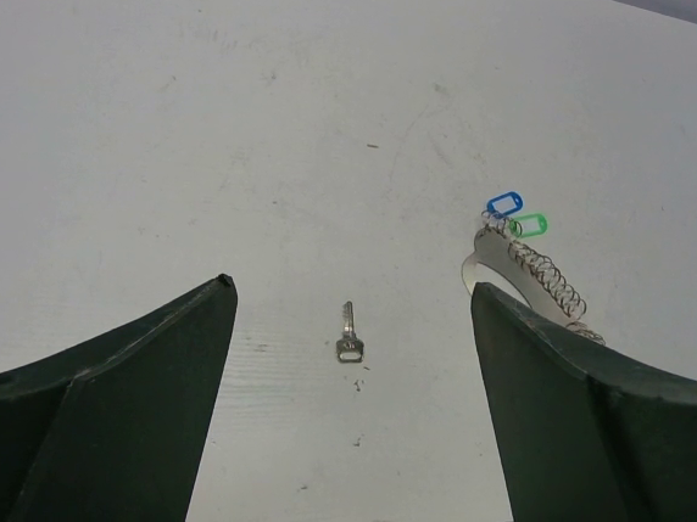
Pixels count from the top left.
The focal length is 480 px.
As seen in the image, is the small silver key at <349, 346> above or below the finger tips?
below
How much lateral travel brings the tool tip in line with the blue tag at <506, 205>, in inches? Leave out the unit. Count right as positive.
5.8
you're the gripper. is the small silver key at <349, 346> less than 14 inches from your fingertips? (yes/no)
yes
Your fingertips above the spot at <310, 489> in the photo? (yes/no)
yes
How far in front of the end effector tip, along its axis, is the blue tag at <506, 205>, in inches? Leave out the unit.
10.5
